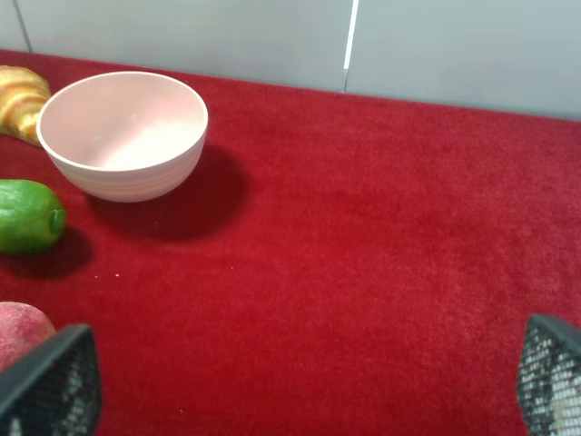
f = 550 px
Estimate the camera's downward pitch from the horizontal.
46 degrees

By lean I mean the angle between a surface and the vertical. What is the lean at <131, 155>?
78 degrees

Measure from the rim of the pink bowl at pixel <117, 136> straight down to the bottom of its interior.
68 millimeters

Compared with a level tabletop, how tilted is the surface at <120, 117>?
71 degrees

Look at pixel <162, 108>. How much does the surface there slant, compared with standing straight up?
14 degrees

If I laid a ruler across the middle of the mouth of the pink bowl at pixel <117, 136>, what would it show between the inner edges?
134 millimeters

